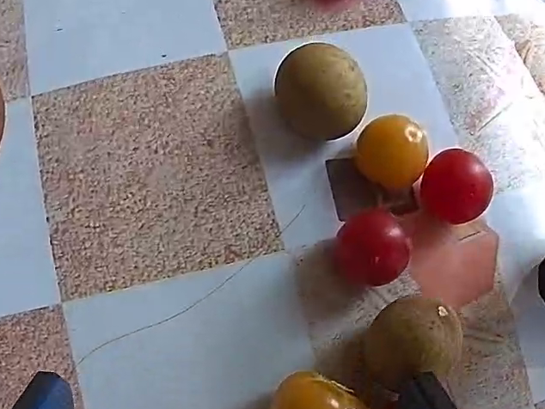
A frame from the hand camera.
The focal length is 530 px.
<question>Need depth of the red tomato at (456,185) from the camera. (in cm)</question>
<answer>Roughly 13.5 centimeters from the viewpoint.</answer>
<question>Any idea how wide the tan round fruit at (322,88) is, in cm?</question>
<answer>Maybe 2.5 centimeters.</answer>
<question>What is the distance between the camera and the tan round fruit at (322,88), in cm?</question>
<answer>It's about 13.4 centimeters away.</answer>
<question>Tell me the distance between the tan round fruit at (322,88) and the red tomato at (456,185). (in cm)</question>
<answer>Around 4.5 centimeters, point to point.</answer>
